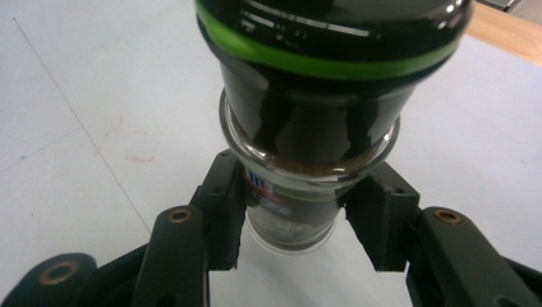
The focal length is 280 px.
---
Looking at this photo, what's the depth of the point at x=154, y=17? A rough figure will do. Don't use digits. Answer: Two hundred seventy-seven millimetres.
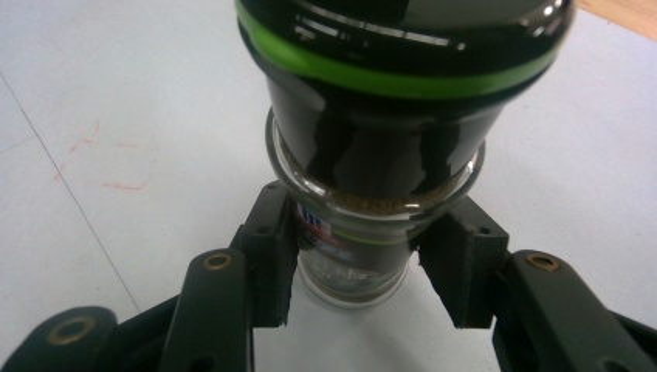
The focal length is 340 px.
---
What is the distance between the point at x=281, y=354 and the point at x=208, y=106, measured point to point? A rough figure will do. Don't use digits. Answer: One hundred twenty-three millimetres.
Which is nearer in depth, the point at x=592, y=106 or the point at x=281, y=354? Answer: The point at x=281, y=354.
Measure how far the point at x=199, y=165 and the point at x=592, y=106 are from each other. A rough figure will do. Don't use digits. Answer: One hundred ninety-nine millimetres.
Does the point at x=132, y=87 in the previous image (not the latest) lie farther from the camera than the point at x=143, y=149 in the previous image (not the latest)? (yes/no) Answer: Yes.
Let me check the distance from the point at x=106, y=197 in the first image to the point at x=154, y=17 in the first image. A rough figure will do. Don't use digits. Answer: One hundred ninety-five millimetres.
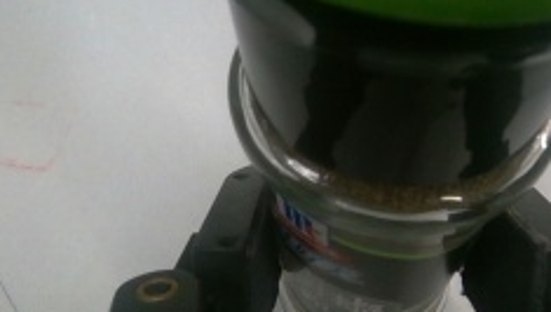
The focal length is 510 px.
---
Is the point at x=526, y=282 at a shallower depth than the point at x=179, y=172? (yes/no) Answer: Yes.
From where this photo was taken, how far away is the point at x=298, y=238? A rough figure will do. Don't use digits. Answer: Sixty-four millimetres.
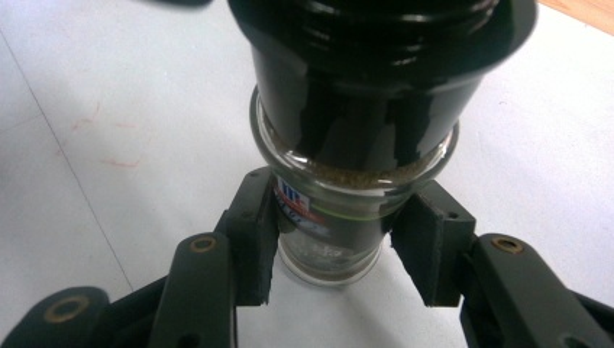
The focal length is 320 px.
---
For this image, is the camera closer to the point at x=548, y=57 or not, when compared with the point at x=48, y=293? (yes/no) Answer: No.
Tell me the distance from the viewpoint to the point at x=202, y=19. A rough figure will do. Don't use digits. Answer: Two hundred seven millimetres.
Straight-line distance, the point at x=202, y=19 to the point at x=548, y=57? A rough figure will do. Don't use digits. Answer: Two hundred eighteen millimetres.
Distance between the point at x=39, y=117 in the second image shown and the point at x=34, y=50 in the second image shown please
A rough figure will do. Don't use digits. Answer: Fifty-eight millimetres.
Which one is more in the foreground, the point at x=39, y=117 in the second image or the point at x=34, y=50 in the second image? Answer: The point at x=39, y=117 in the second image.
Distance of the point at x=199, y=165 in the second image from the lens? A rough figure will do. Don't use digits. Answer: One hundred fifty-four millimetres.
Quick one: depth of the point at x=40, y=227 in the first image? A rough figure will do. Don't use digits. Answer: One hundred sixty-four millimetres.
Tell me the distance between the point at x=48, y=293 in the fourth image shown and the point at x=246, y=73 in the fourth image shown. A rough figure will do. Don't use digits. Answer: One hundred thirty-six millimetres.
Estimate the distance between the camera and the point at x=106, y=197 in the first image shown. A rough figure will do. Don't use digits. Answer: One hundred seventy-two millimetres.
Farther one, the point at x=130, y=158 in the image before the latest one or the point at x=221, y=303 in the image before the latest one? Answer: The point at x=130, y=158 in the image before the latest one.
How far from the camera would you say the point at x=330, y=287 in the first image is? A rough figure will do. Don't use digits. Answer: One hundred forty millimetres.
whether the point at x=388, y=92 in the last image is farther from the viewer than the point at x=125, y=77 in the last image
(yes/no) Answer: No.
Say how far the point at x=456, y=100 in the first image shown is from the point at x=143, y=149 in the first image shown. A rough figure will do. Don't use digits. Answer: Two hundred twenty-eight millimetres.
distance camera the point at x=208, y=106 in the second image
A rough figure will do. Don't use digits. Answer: One hundred seventy-three millimetres.
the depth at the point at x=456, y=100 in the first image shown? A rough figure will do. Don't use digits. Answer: Two hundred three millimetres.
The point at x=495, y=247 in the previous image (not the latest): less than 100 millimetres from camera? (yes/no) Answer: Yes.
